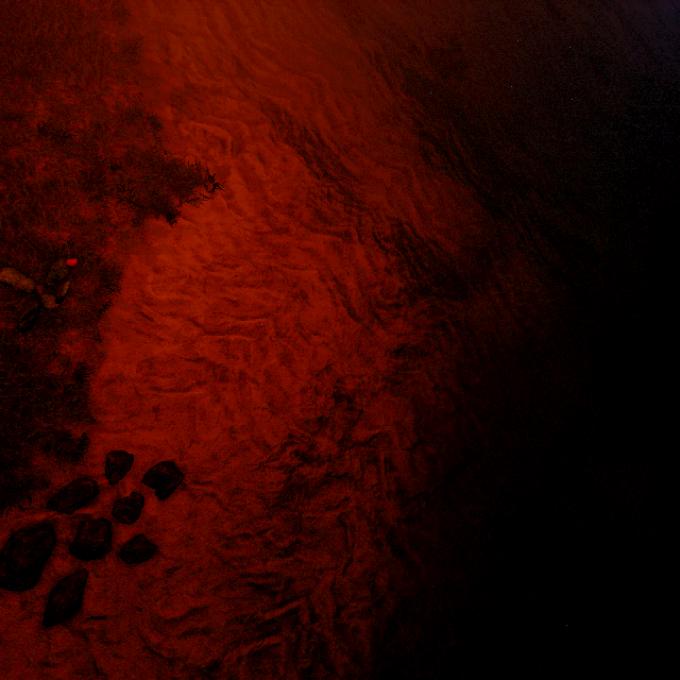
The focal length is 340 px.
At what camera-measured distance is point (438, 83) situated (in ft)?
16.4

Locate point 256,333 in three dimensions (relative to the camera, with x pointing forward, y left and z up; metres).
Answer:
(2.70, 0.66, 0.05)

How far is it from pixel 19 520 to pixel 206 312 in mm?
1549

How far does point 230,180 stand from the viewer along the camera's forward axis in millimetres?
2980

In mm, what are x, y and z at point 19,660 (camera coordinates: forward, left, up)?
(1665, 1569, -1569)

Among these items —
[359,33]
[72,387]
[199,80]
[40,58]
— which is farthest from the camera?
[359,33]

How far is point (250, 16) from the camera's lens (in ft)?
12.1

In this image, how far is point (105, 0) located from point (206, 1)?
104 centimetres

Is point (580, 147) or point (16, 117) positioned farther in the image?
point (580, 147)

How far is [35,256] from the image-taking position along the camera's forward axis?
2133 millimetres

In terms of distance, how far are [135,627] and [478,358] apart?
11.4 feet

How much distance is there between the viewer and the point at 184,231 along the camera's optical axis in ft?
8.72

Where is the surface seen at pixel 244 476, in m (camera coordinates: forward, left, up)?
(2.35, 0.66, -0.94)

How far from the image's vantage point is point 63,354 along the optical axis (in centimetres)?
210

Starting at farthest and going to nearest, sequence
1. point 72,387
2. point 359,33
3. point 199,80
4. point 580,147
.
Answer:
point 580,147 → point 359,33 → point 199,80 → point 72,387

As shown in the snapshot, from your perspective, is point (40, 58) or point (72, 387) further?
point (40, 58)

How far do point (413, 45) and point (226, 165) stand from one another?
13.3 feet

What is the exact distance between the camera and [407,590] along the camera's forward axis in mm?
2602

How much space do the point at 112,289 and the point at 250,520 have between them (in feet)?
5.91

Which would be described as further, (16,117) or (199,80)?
(199,80)

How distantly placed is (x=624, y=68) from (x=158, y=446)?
1415 cm

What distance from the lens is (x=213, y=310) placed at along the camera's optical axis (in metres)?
2.60

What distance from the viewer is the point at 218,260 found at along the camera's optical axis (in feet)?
8.91
